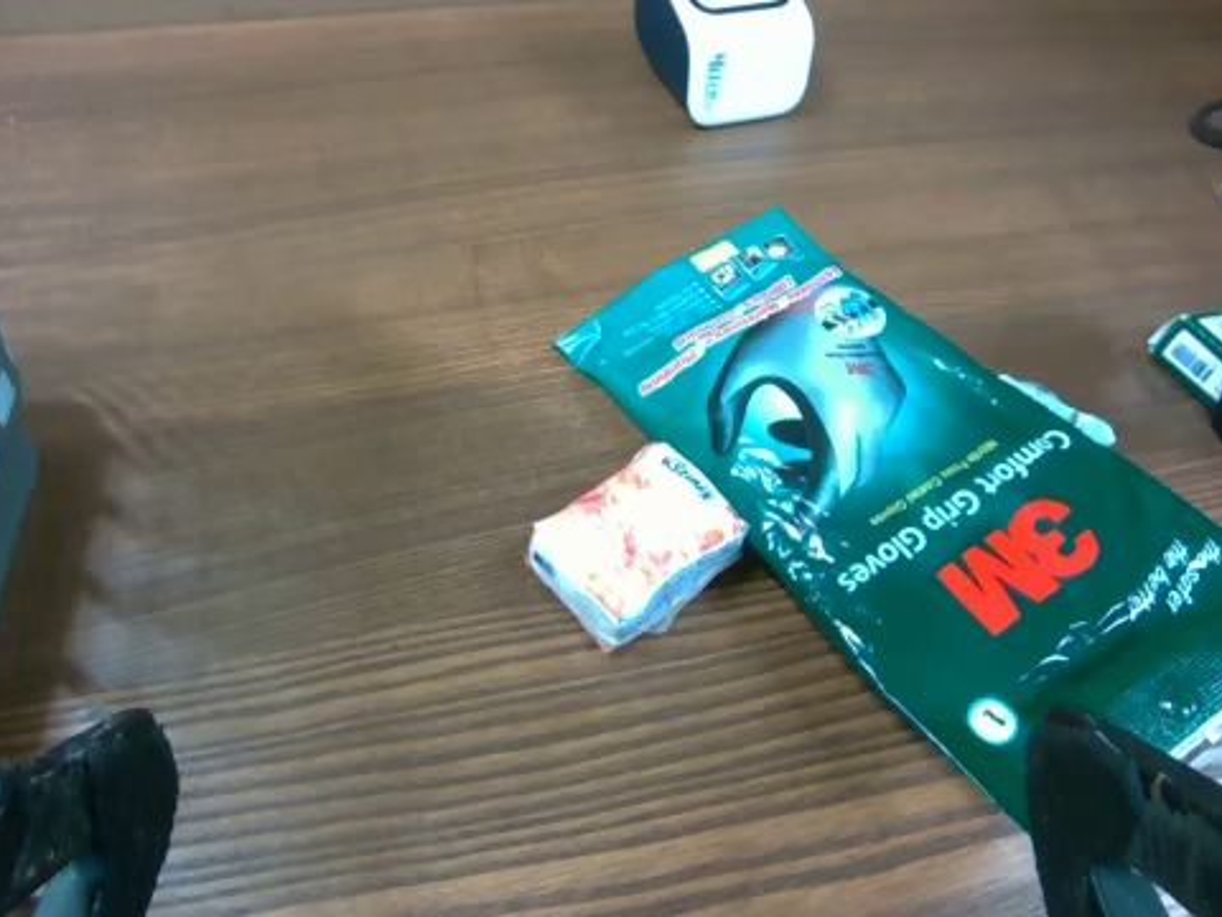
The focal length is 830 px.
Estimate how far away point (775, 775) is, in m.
0.289
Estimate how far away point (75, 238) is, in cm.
43.4
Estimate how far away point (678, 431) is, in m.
0.365
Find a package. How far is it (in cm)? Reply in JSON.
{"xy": [1017, 582], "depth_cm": 32.1}
